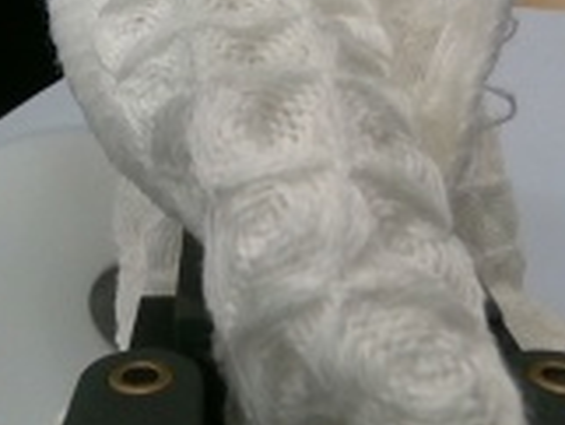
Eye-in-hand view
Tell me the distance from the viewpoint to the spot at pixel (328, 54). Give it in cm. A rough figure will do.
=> about 8 cm
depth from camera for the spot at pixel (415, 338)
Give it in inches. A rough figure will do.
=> about 3 in
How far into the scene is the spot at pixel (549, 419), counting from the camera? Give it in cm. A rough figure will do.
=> about 7 cm
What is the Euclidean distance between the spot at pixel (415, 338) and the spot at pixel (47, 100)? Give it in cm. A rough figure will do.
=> about 51 cm
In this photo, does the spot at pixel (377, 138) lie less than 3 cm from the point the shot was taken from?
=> no
